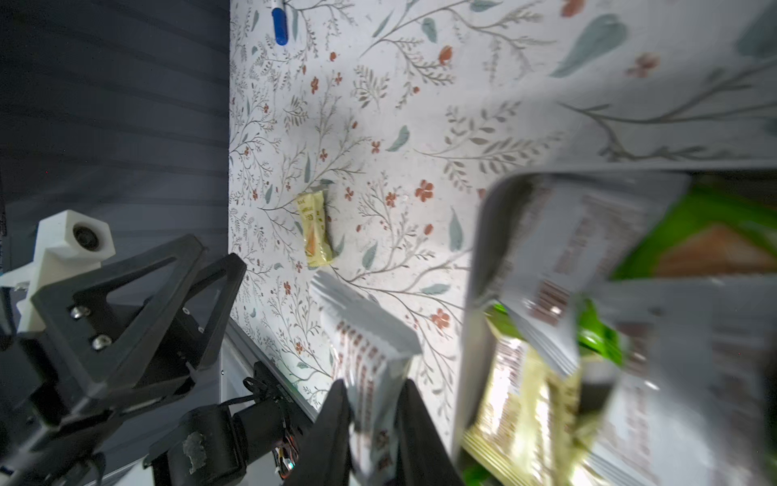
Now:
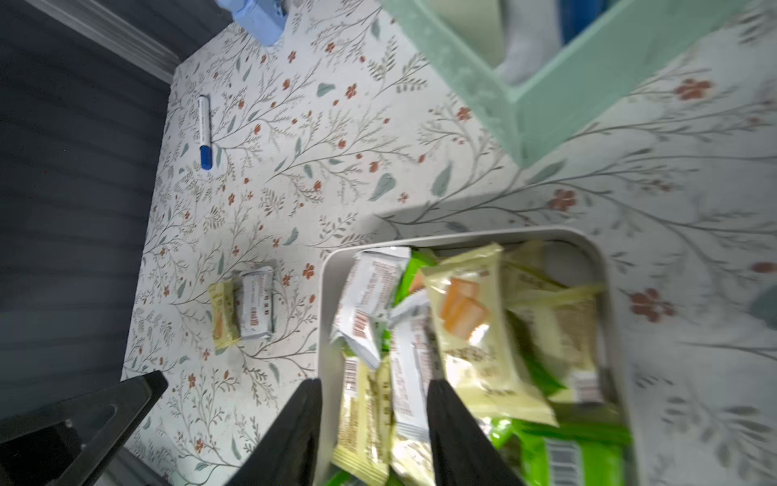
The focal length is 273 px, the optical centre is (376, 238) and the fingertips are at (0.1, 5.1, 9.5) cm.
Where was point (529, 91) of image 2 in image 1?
out of view
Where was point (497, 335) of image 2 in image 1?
out of view
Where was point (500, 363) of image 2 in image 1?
out of view
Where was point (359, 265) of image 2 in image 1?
[548, 200]
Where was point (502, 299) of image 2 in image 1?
out of view
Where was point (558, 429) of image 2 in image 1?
out of view
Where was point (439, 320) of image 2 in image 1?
out of view
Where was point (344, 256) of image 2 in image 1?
[517, 179]
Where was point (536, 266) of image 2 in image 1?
out of view
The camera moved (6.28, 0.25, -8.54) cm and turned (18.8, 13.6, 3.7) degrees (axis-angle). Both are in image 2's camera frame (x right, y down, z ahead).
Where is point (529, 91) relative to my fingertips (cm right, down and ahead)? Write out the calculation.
Same point in image 1: out of view, so can't triangulate
Depth by eye ~ 13.5 cm
Right of the camera ~ 7.6 cm
Down from the camera ~ -6.8 cm
Offset = (right, down, depth) - fingertips = (7.6, -6.8, 13.5) - (0.1, 5.1, 9.5) = (7.5, -11.9, 4.0) cm
Between the fingers? no
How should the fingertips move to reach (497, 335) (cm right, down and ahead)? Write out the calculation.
Same point in image 1: out of view, so can't triangulate
Depth by eye ~ 14.2 cm
Right of the camera ~ 6.4 cm
Down from the camera ~ 4.8 cm
Offset = (right, down, depth) - fingertips = (6.4, 4.8, 14.2) - (0.1, 5.1, 9.5) = (6.3, -0.3, 4.7) cm
Between the fingers? no
